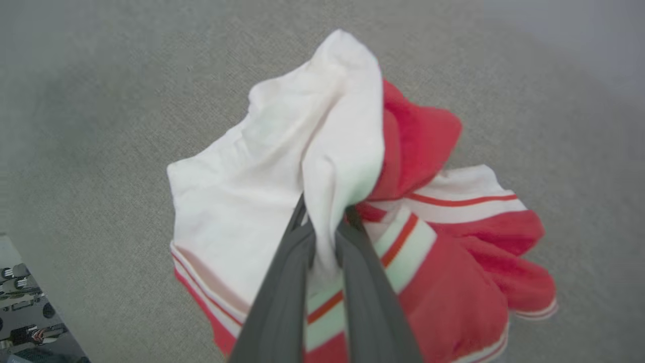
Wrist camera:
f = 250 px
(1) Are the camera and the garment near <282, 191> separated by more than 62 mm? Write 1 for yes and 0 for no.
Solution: 1
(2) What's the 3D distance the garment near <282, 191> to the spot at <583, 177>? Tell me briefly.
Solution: They're about 246 mm apart.
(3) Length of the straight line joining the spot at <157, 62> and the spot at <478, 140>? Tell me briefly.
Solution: Approximately 293 mm.
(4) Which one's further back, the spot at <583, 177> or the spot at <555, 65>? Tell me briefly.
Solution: It's the spot at <555, 65>.
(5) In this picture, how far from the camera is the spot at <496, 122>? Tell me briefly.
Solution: About 204 mm.
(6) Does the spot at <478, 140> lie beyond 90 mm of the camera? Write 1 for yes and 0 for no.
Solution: 1
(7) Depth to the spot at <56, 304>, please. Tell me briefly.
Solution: It's 196 mm away.
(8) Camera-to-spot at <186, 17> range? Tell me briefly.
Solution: About 239 mm.
